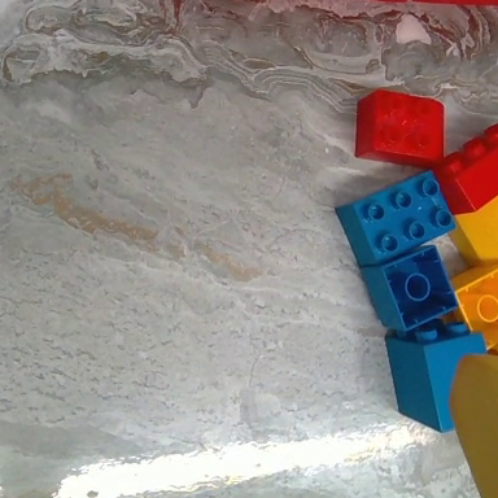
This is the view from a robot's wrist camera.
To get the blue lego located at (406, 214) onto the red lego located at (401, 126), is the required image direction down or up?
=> up
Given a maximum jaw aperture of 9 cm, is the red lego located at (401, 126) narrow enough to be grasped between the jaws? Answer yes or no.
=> yes
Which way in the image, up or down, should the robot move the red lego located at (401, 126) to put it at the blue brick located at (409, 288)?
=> down
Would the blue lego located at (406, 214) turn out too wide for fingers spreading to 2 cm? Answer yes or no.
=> yes
